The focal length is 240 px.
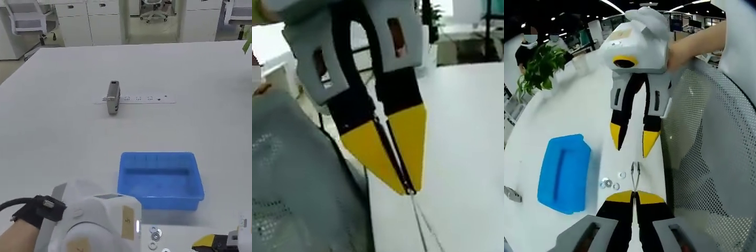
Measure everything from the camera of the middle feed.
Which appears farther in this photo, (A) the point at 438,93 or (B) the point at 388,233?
(A) the point at 438,93

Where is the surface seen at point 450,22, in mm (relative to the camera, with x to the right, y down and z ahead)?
(1093, -1916, 4004)

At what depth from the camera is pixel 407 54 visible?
0.127 m

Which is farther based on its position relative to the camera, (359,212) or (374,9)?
(359,212)

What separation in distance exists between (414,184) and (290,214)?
4.68 inches

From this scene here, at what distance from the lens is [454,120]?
0.382 m

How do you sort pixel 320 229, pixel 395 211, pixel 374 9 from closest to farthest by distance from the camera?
pixel 374 9 → pixel 320 229 → pixel 395 211

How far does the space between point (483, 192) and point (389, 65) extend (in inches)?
6.71

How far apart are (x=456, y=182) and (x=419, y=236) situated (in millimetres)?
80

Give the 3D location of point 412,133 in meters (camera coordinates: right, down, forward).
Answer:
(0.018, 0.004, 0.128)

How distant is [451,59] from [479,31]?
0.962 m

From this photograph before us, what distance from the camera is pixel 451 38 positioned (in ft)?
6.615

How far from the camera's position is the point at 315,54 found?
0.455 ft

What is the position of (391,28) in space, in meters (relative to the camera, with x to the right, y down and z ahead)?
(0.003, -0.055, 0.130)

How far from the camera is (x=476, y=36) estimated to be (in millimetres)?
1949

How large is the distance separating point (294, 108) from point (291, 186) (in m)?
0.089

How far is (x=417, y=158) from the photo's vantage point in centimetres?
12.8

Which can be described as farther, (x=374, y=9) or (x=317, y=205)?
(x=317, y=205)

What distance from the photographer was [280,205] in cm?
18.6

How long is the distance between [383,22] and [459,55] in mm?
2863

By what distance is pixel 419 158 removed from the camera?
12.8 centimetres

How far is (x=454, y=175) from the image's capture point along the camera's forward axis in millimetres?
258

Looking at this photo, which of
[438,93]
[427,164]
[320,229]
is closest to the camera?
[320,229]
